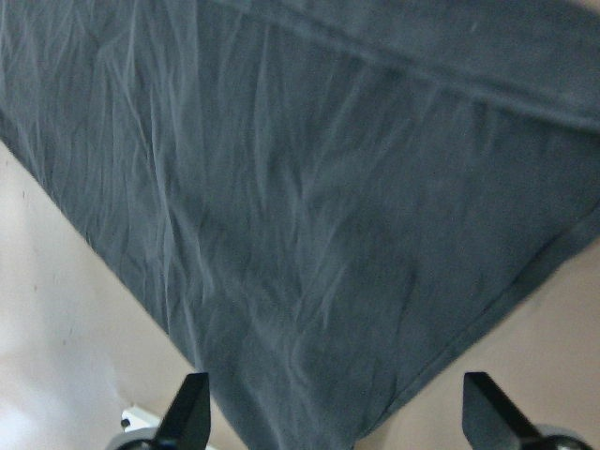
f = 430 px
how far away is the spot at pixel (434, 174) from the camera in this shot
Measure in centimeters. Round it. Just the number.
21
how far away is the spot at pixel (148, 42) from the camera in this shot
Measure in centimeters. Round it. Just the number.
32
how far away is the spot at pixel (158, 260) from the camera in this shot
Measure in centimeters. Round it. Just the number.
35
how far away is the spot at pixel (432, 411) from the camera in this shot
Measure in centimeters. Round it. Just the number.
24
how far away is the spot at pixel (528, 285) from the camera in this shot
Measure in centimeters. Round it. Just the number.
19
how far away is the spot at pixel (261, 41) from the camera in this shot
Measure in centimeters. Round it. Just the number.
25
